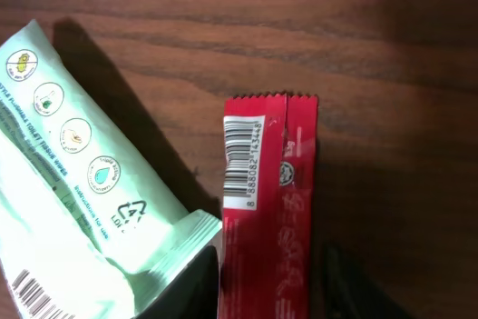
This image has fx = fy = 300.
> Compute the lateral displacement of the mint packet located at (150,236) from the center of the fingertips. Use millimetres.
38 millimetres to the left
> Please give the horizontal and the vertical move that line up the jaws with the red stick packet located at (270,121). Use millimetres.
2 millimetres to the right, 42 millimetres up
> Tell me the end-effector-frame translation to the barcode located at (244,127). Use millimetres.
7 millimetres to the left, 39 millimetres up, 27 millimetres forward
